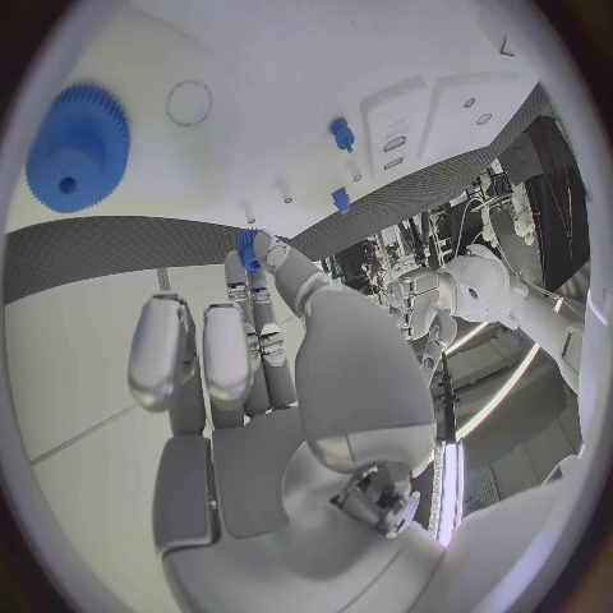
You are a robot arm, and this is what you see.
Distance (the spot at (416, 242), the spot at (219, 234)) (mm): 773
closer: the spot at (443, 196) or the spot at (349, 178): spot at (349, 178)
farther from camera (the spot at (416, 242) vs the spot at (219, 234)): spot at (416, 242)
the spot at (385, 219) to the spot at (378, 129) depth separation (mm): 333
